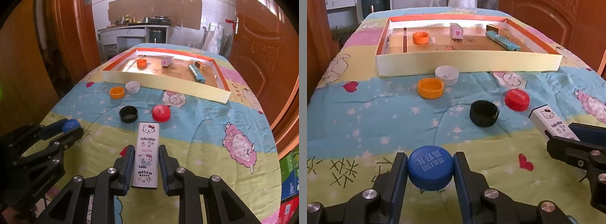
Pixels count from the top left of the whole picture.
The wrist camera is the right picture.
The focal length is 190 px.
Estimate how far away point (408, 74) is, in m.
0.252
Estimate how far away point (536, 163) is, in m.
0.146
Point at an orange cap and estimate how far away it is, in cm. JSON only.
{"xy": [430, 87], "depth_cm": 22.1}
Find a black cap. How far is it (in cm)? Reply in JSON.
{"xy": [484, 112], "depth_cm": 18.9}
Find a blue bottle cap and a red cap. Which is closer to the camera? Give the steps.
Blue bottle cap: at (430, 167), depth ≈ 11.1 cm
Red cap: at (516, 99), depth ≈ 19.8 cm
Comparison: 11.1 < 19.8
Closer to the camera: blue bottle cap
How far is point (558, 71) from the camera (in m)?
0.273
